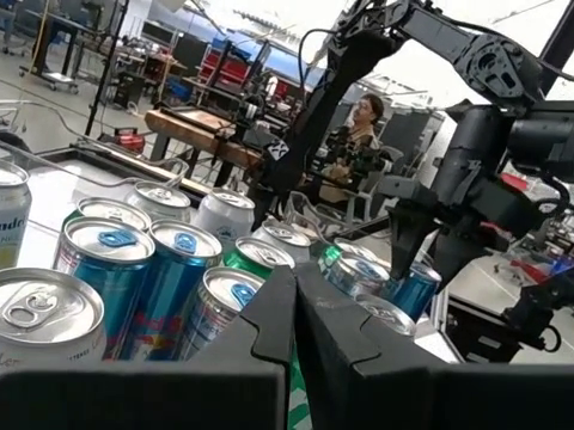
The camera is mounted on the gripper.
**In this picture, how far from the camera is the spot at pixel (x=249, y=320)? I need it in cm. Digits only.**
7.2

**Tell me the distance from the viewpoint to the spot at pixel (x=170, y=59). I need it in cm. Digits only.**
426.5

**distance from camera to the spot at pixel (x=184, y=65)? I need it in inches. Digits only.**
171.7

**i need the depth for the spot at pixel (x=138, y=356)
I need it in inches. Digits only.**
10.5

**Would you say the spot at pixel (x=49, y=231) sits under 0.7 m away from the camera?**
Yes

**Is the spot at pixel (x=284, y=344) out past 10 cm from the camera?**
No

